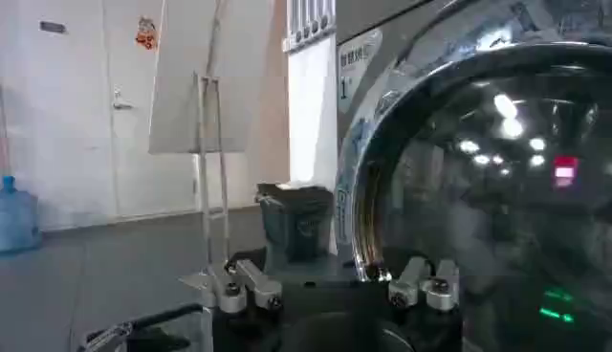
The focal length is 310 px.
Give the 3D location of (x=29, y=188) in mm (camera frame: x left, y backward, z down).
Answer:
(2278, -2507, 68)

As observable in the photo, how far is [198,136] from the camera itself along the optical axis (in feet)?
5.064

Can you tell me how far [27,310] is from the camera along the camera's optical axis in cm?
133.9

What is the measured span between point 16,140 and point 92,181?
1.940ft

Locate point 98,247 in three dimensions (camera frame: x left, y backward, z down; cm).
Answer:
(148.6, -218.5, 47.2)

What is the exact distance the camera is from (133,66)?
2.826 metres

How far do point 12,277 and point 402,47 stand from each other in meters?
2.251

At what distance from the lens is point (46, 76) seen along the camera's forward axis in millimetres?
2514

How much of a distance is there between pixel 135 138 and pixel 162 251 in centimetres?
134.6

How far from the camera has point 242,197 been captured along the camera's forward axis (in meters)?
3.326

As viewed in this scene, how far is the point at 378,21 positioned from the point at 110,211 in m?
3.105

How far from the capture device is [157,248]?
2.127 meters

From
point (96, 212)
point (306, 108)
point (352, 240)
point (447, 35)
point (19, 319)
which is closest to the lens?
point (447, 35)

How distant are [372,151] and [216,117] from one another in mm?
1239

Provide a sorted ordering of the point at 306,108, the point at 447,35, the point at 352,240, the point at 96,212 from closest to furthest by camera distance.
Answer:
the point at 447,35 < the point at 352,240 < the point at 306,108 < the point at 96,212

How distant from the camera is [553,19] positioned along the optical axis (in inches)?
12.04

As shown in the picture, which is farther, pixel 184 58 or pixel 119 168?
pixel 119 168

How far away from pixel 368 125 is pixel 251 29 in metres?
1.283

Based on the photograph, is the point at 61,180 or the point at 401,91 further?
the point at 61,180

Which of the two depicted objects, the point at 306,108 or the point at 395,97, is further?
the point at 306,108

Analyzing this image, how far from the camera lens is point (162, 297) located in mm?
1419

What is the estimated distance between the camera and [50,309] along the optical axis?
52.61 inches

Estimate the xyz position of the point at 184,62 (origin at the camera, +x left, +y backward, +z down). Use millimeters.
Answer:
(546, -1358, -516)
